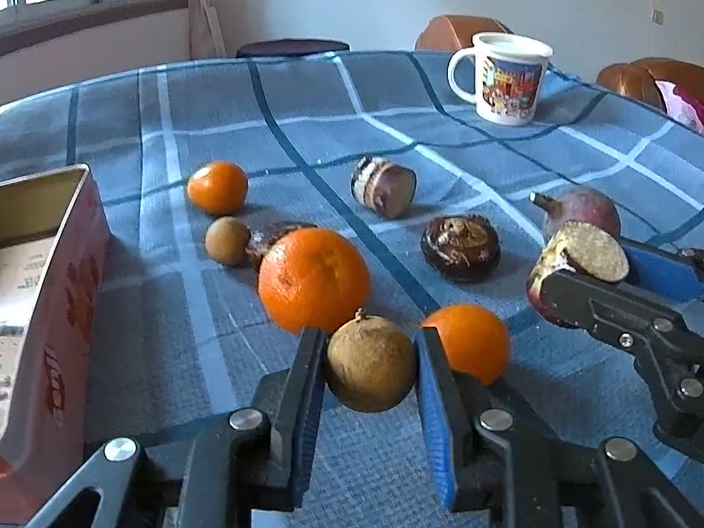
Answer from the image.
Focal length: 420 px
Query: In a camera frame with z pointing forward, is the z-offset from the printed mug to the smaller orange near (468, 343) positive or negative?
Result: negative
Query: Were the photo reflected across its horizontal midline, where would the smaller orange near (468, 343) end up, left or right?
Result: right
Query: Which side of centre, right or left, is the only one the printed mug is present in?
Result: right
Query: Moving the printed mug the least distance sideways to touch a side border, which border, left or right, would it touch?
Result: right
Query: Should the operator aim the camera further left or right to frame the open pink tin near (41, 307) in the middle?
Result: left
